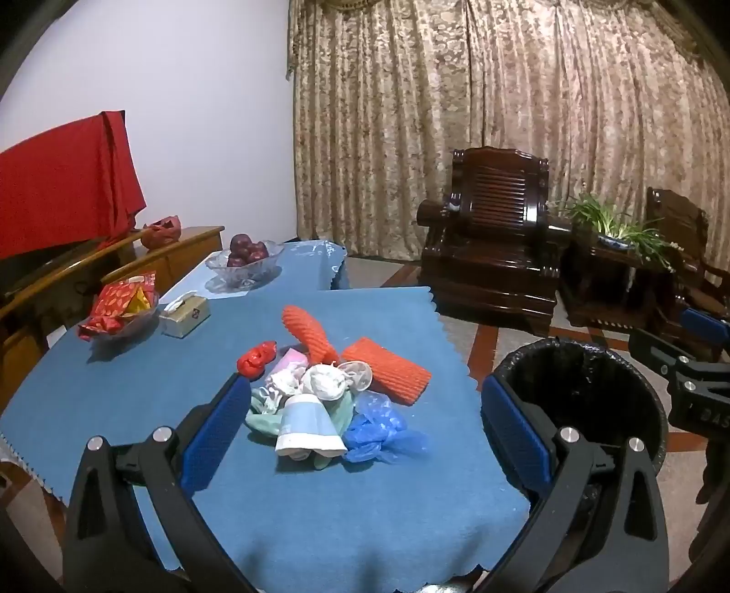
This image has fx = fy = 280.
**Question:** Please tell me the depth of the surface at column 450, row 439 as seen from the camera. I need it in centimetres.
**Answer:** 33.0 cm

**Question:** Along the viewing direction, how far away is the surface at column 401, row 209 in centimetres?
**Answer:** 233.0 cm

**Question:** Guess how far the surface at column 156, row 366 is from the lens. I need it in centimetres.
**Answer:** 46.6 cm

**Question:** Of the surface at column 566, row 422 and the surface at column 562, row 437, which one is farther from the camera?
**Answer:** the surface at column 566, row 422

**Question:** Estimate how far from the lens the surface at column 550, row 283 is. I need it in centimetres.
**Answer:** 123.2 cm

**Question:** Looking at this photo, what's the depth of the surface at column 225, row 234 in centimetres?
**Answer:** 198.1 cm

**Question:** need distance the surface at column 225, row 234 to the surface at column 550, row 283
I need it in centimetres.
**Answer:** 224.7 cm

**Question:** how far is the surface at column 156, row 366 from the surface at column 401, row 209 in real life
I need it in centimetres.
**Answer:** 221.2 cm

